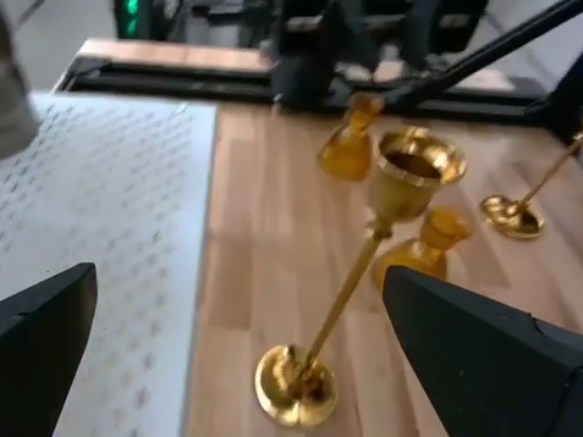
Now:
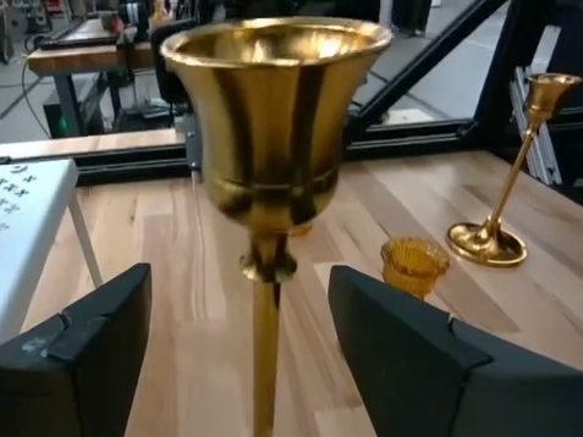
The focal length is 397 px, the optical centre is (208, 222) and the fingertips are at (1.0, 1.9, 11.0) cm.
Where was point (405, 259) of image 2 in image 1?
[440, 222]
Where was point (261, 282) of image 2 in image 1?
[372, 240]
